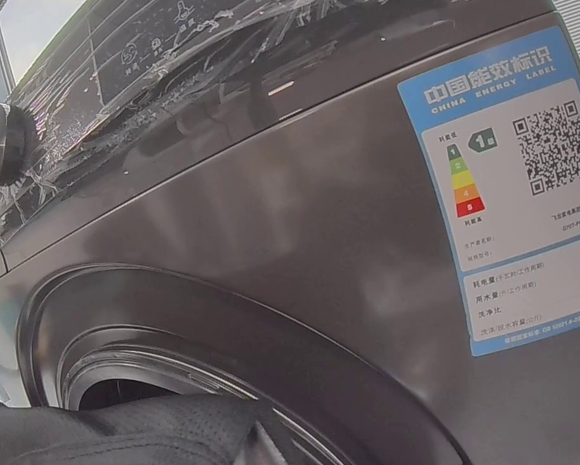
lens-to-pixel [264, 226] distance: 14.1 cm
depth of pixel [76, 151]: 15.0 cm
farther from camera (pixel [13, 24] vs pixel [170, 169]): pixel [13, 24]
